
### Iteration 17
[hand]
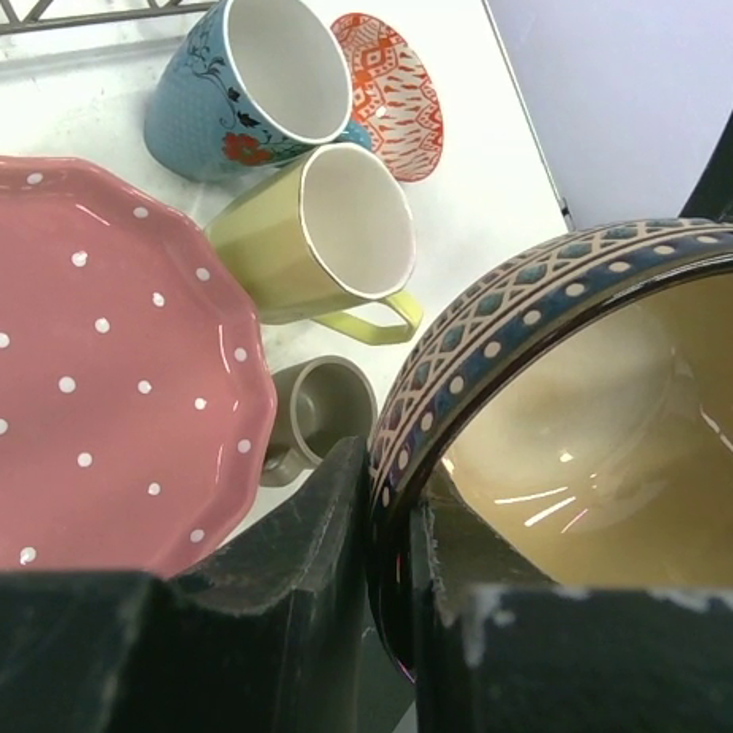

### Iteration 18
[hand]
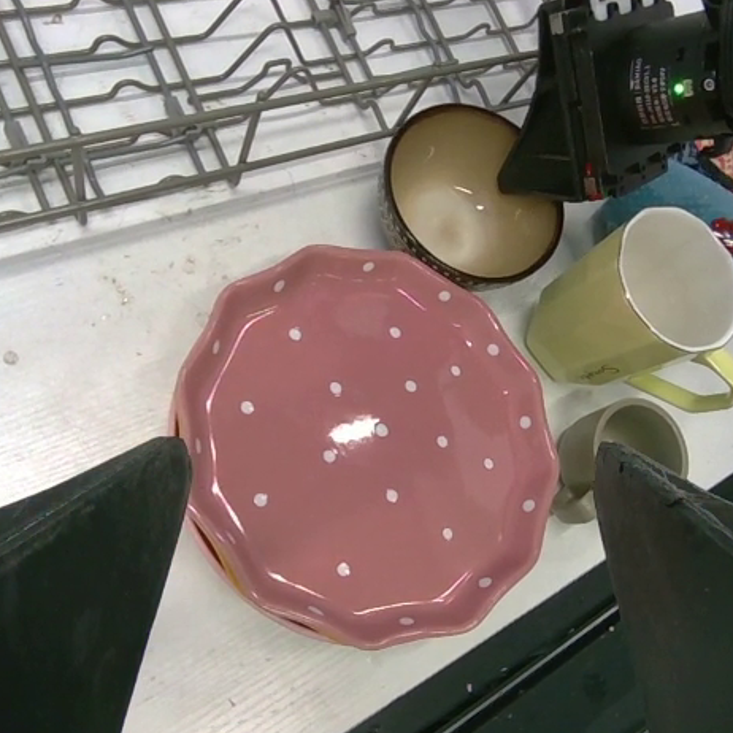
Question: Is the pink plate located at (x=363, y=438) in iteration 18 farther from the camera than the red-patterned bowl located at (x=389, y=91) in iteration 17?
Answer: No

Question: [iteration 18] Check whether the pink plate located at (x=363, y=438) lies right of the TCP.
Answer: No

